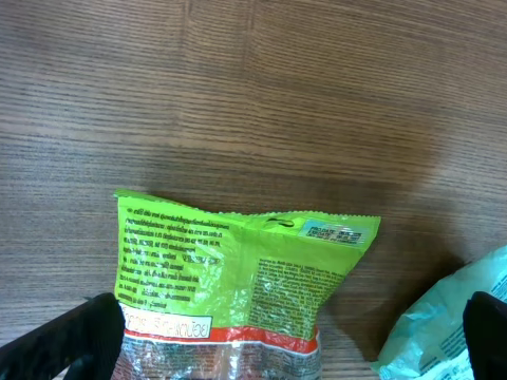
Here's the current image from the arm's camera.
sideways + vertical offset from gripper axis to the pale teal plastic packet @ (425, 353)
I need it in cm. Leave out the unit. Positive means right and down. [8.2, 11.3]
